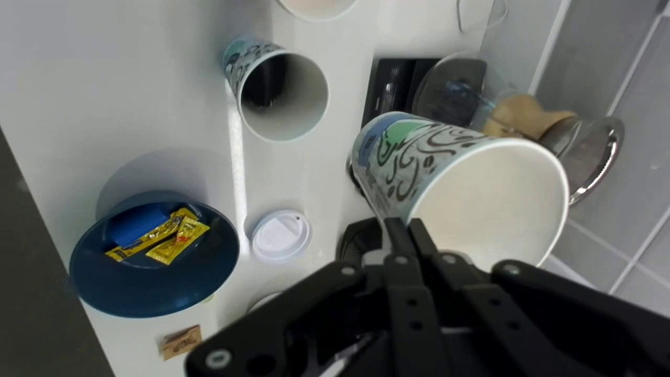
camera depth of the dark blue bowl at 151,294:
47.7 cm
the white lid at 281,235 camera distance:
59.2 cm
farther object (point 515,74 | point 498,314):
point 515,74
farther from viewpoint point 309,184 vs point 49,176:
point 309,184
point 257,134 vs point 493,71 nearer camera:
point 257,134
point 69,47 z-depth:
34.5 cm
